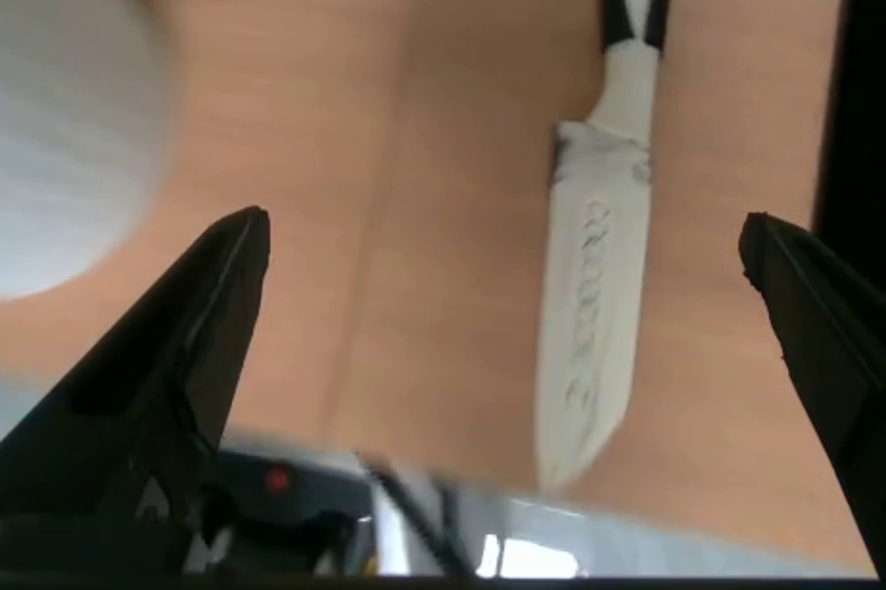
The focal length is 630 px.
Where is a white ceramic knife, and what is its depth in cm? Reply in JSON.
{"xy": [601, 184], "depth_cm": 28.2}
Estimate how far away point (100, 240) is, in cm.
29.5
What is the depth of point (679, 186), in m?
0.293
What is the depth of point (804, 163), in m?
0.291
